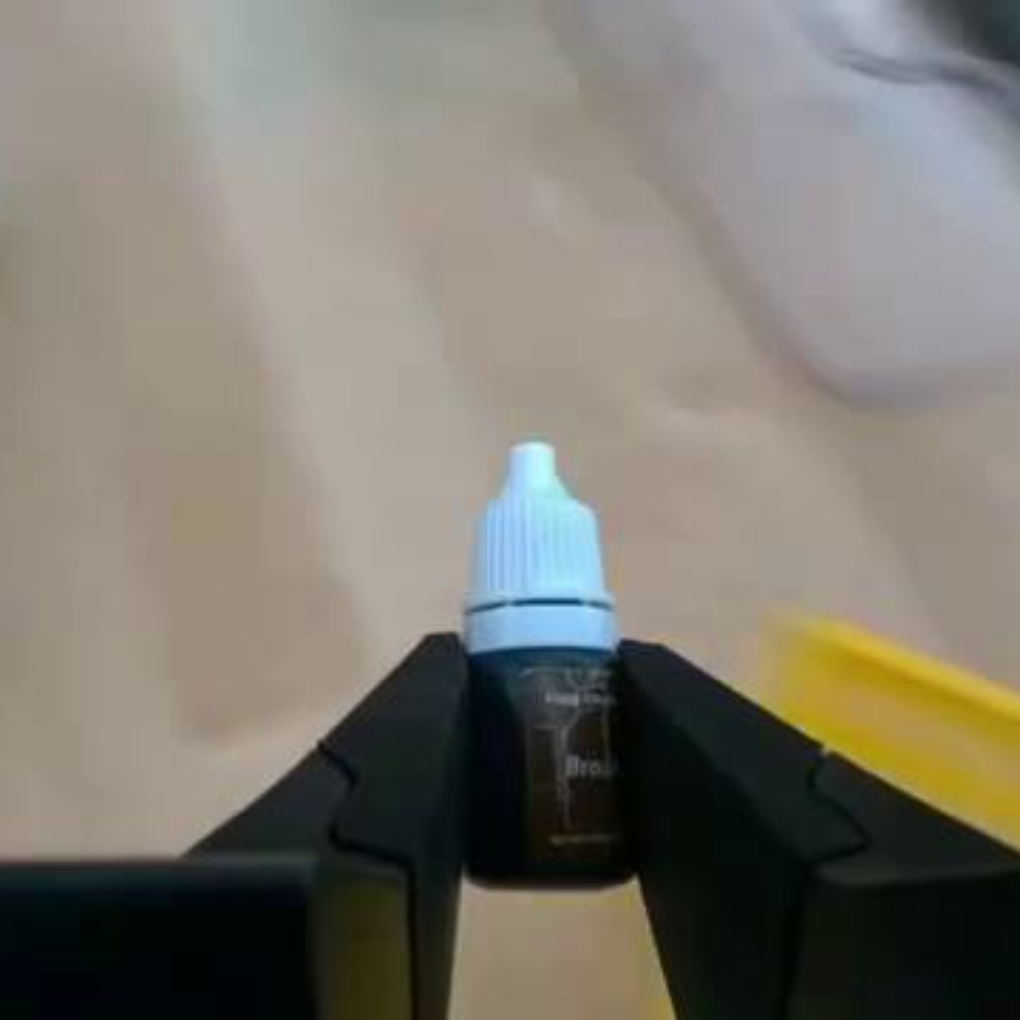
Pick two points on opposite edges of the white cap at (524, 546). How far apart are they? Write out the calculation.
Physical size ≈ 1.4 cm
Edge pixels: (476, 549), (598, 544)
Apparent size = √((598 - 476)² + (549 - 544)²) = 122 px
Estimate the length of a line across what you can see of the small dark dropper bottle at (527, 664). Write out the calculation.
Physical size ≈ 1.5 cm
Edge pixels: (471, 665), (616, 663)
Apparent size = √((616 - 471)² + (665 - 663)²) = 145 px
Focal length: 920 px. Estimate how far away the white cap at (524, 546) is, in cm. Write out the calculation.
Distance = focal length × physical size / apparent size = 920 × 1.4 / 122 = 10.6 cm
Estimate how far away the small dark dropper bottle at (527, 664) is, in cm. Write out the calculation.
Distance = focal length × physical size / apparent size = 920 × 1.5 / 145 = 9.5 cm
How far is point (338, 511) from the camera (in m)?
0.24
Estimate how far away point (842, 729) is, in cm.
17.9
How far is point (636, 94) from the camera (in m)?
0.32
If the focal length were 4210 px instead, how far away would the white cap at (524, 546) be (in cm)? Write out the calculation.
Distance = focal length × physical size / apparent size = 4210 × 1.4 / 122 = 48.3 cm
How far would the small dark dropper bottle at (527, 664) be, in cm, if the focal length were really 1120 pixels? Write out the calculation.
Distance = focal length × physical size / apparent size = 1120 × 1.5 / 145 = 11.6 cm
